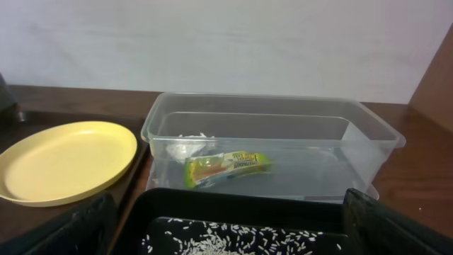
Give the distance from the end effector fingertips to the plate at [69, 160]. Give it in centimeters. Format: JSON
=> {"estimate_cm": 35.3}
